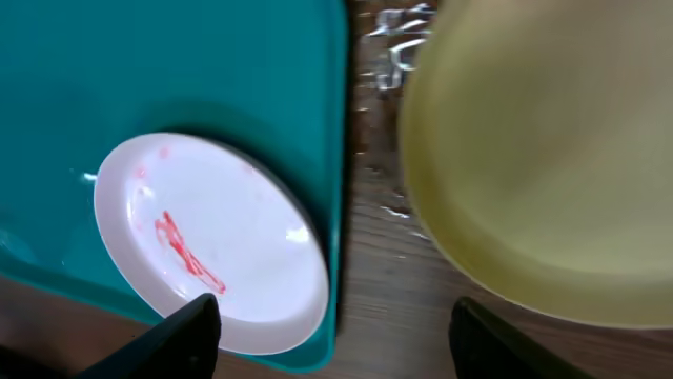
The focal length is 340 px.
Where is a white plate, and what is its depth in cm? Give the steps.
Location: (210, 242)
Opposite edges: (96, 176), (326, 303)
Apparent span = √((326 − 96)² + (303 − 176)²) = 263 px
Physical span ≈ 18.9 cm
Distance = focal length × physical span ÷ apparent span = 340 × 18.9 ÷ 263 = 24.4 cm
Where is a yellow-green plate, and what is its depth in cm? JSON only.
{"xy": [547, 158], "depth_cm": 16.8}
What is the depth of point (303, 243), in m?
0.232
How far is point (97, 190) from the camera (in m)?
0.251
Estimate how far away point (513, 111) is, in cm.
16.3
